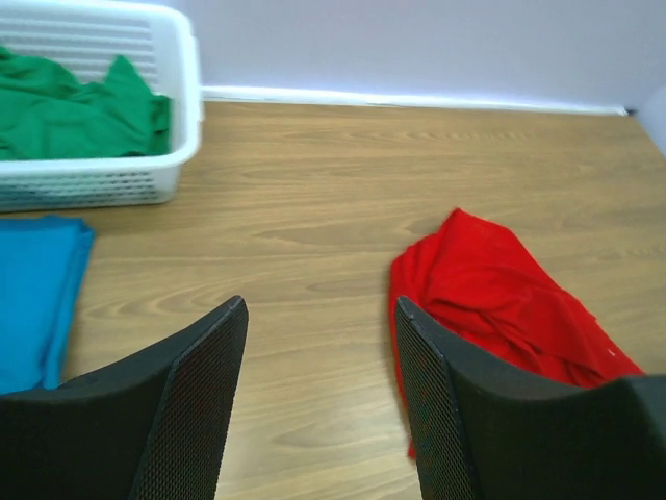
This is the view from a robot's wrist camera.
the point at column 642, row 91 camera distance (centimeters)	76.7
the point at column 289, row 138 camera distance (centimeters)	56.4
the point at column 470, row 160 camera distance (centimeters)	61.2
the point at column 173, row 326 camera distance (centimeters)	39.6
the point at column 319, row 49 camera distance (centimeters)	57.8
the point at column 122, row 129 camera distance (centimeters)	45.9
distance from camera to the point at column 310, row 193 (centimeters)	51.8
